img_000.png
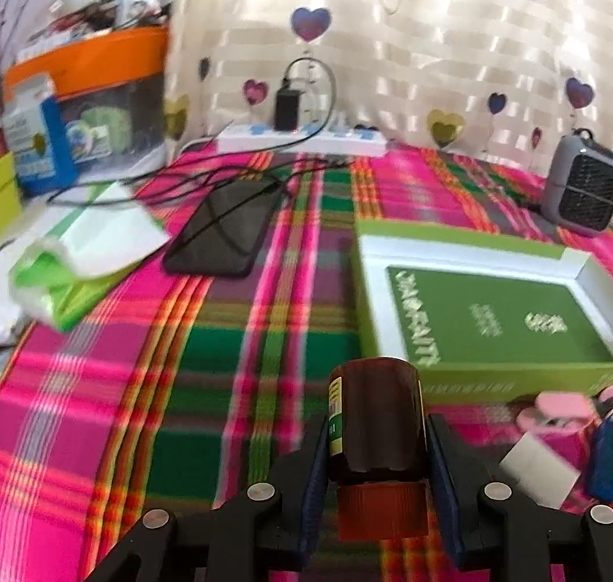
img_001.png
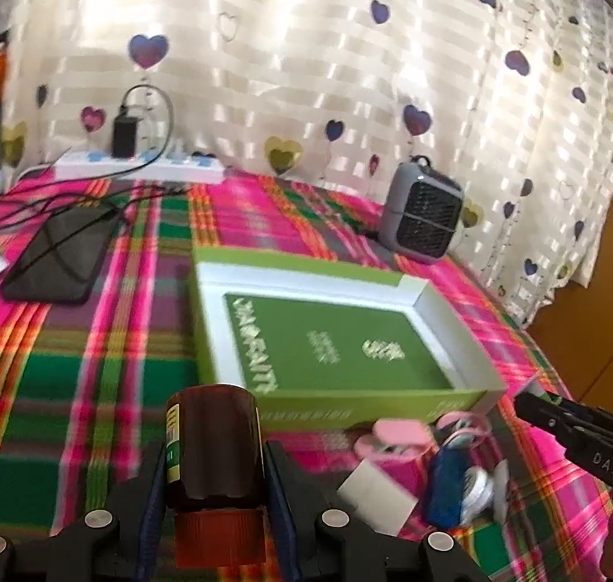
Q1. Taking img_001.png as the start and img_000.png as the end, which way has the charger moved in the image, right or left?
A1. Right

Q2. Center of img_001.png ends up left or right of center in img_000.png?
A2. Right

